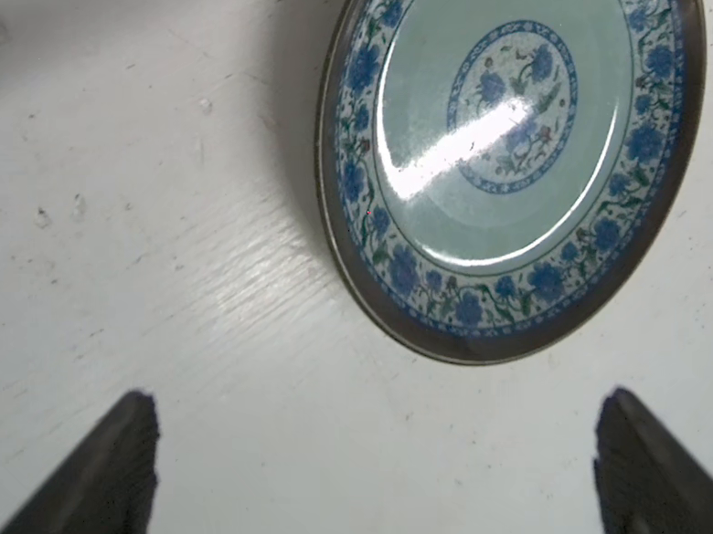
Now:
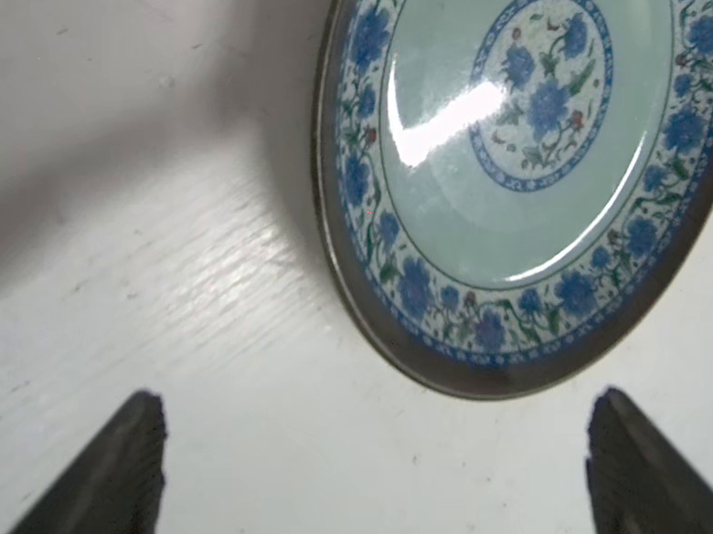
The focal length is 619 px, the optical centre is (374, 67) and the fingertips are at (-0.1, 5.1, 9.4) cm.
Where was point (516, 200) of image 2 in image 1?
[492, 200]
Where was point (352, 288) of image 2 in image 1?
[350, 269]
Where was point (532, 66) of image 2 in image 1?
[503, 88]
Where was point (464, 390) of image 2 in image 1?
[448, 357]
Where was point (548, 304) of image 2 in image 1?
[521, 289]
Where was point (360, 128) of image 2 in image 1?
[356, 139]
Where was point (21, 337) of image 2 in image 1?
[97, 295]
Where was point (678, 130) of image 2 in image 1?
[639, 143]
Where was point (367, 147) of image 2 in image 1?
[362, 154]
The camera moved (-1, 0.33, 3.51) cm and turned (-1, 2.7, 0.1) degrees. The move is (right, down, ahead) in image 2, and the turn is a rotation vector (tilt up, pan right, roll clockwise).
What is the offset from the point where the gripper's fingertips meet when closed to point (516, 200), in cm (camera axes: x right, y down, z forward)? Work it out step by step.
In image 1: (492, 200)
Lens distortion: small
With the camera's turn undone = (492, 200) rotated by (1, -2.7, -0.1) degrees = (462, 188)
Disparity in x = 462 − 516 = -54 px
Pixels from centre = 462 − 374 = 88 px
Depth = (focal length × move right − pixels from centre × move ahead) ÷ disparity = (619 × (-1) − 88 × 3.51) ÷ (-54) = (-619 − 308.88) ÷ (-54) = -927.88 ÷ (-54) = 17.2 cm
Right of the camera ≈ 4.0 cm
Down from the camera ≈ 3.5 cm
From the fingertips = (right, down, depth) − fingertips = (4.0, 3.5, 17.2) − (-0.1, 5.1, 9.4) = (4.1, -1.6, 7.8) cm
Between the fingers? no
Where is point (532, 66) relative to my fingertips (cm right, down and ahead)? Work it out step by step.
In image 1: (503, 88)
Lens distortion: small
With the camera's turn undone = (503, 88) rotated by (1, -2.7, -0.1) degrees = (473, 77)
Disparity in x = 473 − 532 = -59 px
Pixels from centre = 473 − 374 = 99 px
Depth = (focal length × move right − pixels from centre × move ahead) ÷ disparity = (619 × (-1) − 99 × 3.51) ÷ (-59) = (-619 − 347.49) ÷ (-59) = -966.49 ÷ (-59) = 16.4 cm
Right of the camera = (x − centre x) × depth ÷ focal length = (532 − 374) × 16.4 ÷ 619 = 4.2 cm
Down from the camera = (y − centre y) × depth ÷ focal length = (66 − 67) × 16.4 ÷ 619 = 0.0 cm
From the fingertips = (right, down, depth) − fingertips = (4.2, 0.0, 16.4) − (-0.1, 5.1, 9.4) = (4.3, -5.1, 7.0) cm
Between the fingers? no
